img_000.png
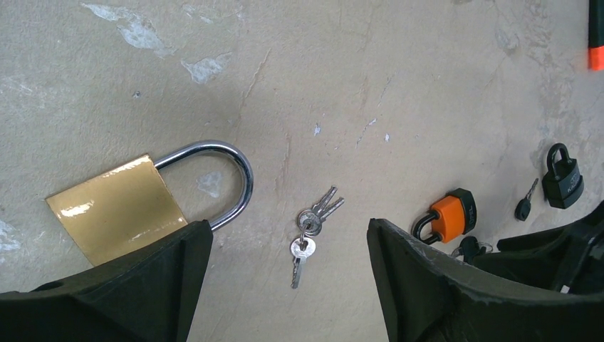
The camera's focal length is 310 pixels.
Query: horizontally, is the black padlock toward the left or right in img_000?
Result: right
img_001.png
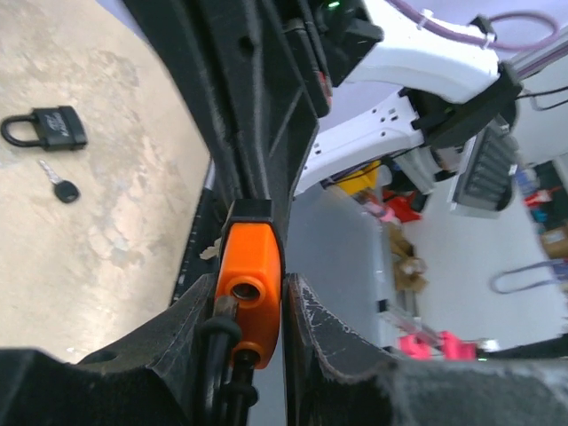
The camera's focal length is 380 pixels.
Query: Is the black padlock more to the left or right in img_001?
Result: left
